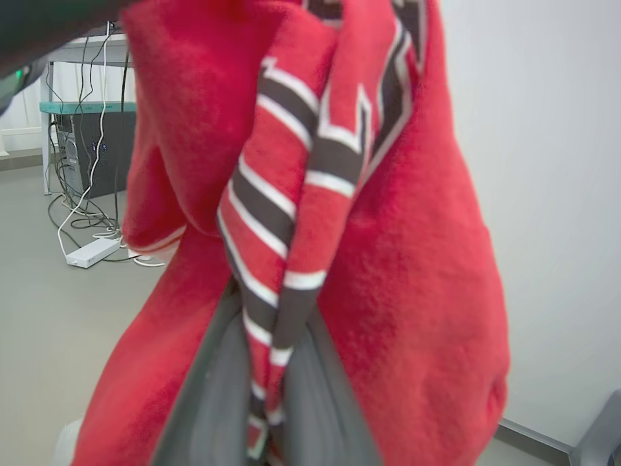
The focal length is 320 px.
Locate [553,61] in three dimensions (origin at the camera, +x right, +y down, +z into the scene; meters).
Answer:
(0.350, -0.248, 0.484)

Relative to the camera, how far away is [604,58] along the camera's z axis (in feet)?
1.51

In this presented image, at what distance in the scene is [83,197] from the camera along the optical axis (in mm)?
1575

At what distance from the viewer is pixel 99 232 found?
130.2 cm

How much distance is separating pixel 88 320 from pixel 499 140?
1.07 m

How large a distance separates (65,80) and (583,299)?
2.12 meters

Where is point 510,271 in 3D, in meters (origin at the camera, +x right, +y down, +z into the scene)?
(0.348, 0.068, 0.597)

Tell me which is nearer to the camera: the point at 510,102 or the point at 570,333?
the point at 510,102

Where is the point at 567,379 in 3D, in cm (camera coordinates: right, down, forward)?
(46.4, 26.6, 61.2)

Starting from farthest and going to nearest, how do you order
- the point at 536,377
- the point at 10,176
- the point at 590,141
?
the point at 10,176, the point at 536,377, the point at 590,141

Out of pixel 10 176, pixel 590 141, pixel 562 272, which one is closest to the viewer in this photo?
pixel 590 141

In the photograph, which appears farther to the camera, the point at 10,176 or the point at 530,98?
the point at 10,176

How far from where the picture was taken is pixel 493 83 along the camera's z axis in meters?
0.52

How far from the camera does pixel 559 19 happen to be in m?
0.47

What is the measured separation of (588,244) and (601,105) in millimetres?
208

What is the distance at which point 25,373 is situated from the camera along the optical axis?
65.4 centimetres

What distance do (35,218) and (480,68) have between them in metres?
1.80

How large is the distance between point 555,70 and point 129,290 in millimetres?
1171

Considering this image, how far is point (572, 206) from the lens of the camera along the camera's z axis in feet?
1.74

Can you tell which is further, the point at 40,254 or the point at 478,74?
the point at 40,254

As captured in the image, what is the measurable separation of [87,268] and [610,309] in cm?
140.0

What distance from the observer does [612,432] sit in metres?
0.60

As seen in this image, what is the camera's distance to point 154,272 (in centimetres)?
110.9
